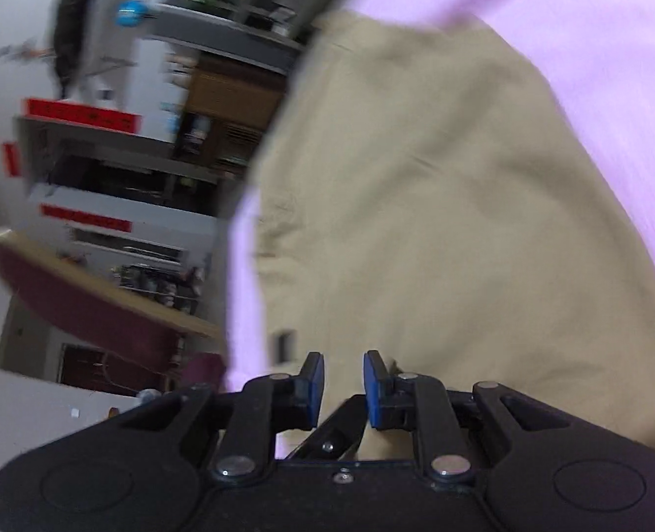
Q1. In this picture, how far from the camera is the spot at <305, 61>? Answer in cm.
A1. 193.8 cm, roughly.

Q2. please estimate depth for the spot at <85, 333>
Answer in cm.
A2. I'd say 64.9 cm.

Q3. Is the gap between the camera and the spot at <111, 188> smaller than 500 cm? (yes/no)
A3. yes

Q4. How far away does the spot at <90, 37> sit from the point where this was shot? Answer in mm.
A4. Around 1606 mm.

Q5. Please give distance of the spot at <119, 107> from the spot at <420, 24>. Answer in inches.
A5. They're about 112.1 in apart.

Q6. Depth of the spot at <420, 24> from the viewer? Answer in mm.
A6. It's 199 mm away.

